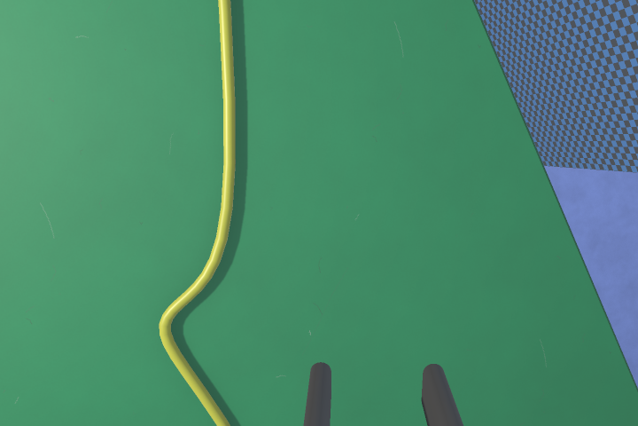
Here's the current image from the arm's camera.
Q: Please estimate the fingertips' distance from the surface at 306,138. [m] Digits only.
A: 0.144
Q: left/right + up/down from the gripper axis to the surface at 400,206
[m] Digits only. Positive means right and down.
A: +0.021, -0.024
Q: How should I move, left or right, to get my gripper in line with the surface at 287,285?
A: left
